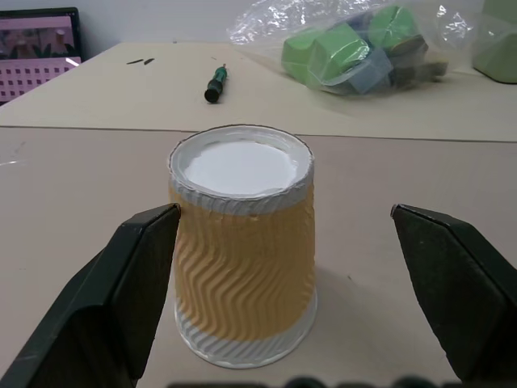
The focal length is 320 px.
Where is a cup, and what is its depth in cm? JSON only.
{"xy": [240, 242], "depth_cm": 11.4}
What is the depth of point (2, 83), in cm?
72.3
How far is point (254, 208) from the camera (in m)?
0.109
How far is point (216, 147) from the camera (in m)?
0.143
